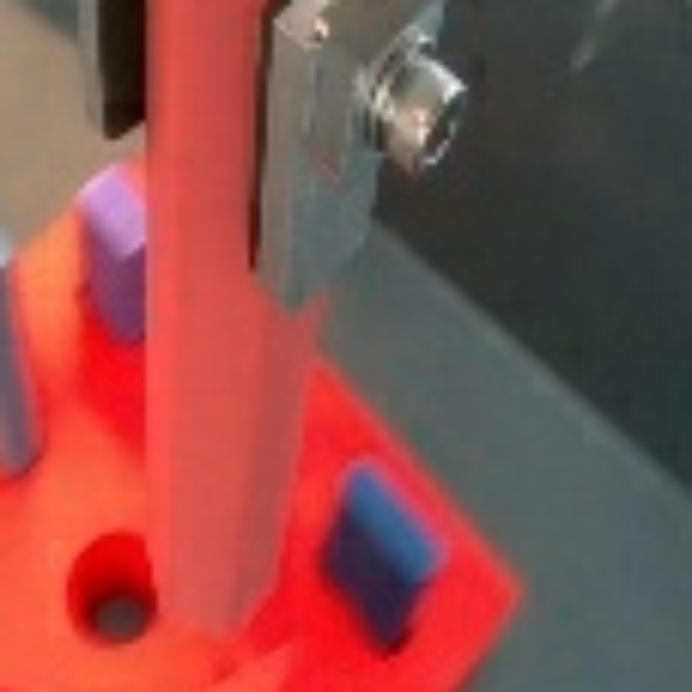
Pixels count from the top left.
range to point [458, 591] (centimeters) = 38.5
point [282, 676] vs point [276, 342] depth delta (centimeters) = 13.9
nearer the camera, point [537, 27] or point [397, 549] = point [397, 549]
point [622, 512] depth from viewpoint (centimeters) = 47.2
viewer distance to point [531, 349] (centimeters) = 49.9
